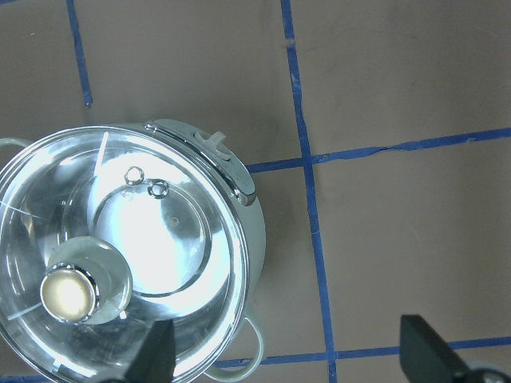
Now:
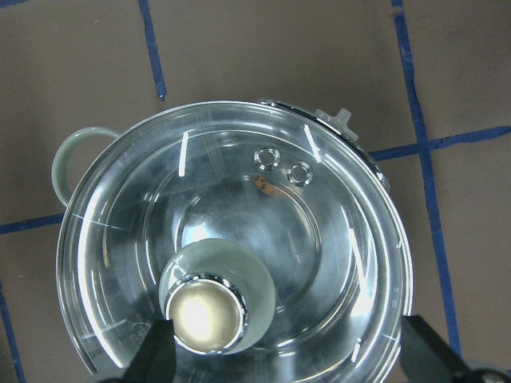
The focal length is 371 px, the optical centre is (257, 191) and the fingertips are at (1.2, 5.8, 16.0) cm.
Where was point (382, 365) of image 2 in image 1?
[220, 345]
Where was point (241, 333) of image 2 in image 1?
[94, 309]
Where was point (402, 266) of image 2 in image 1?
[242, 265]
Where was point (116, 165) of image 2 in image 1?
[23, 171]
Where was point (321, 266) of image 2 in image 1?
[209, 258]
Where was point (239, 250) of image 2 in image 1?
[108, 247]
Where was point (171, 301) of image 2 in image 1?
[44, 282]
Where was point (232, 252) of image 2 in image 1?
[101, 248]
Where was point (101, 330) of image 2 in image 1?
[20, 313]
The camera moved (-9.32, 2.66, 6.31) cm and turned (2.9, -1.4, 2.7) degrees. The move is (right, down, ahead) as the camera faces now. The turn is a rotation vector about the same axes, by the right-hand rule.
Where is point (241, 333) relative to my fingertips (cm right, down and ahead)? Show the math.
In image 1: (94, 309)
Lens distortion: small
Without the rotation = (94, 309) rotated by (-2.9, 1.4, -2.7) degrees = (108, 336)
Parallax in x = 108 - 241 = -133 px
Pixels from centre = 108 - 257 = -149 px
Depth = (focal length * move right - pixels from centre * move ahead) / parallax = (371 * (-9.32) - (-149) * 6.31) / (-133) = (-3457.72 - (-940.19)) / (-133) = -2517.53 / (-133) = 18.9 cm
Right of the camera = (x - centre x) * depth / focal length = (241 - 257) * 18.9 / 371 = -0.8 cm
Down from the camera = (y - centre y) * depth / focal length = (333 - 191) * 18.9 / 371 = 7.2 cm
Offset = (right, down, depth) - fingertips = (-0.8, 7.2, 18.9) - (1.2, 5.8, 16.0) = (-2.0, 1.4, 2.9) cm
Would closing now pinch that exact spot? no
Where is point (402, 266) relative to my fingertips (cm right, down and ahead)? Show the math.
In image 1: (242, 265)
Lens distortion: small
Without the rotation = (242, 265) rotated by (-2.9, 1.4, -2.7) degrees = (255, 285)
Parallax in x = 255 - 402 = -147 px
Pixels from centre = 255 - 257 = -2 px
Depth = (focal length * move right - pixels from centre * move ahead) / parallax = (371 * (-9.32) - (-2) * 6.31) / (-147) = (-3457.72 - (-12.62)) / (-147) = -3445.1 / (-147) = 23.4 cm
Right of the camera = (x - centre x) * depth / focal length = (402 - 257) * 23.4 / 371 = 9.1 cm
Down from the camera = (y - centre y) * depth / focal length = (266 - 191) * 23.4 / 371 = 4.7 cm
Offset = (right, down, depth) - fingertips = (9.1, 4.7, 23.4) - (1.2, 5.8, 16.0) = (7.9, -1.1, 7.4) cm
Would closing now pinch that exact spot? no
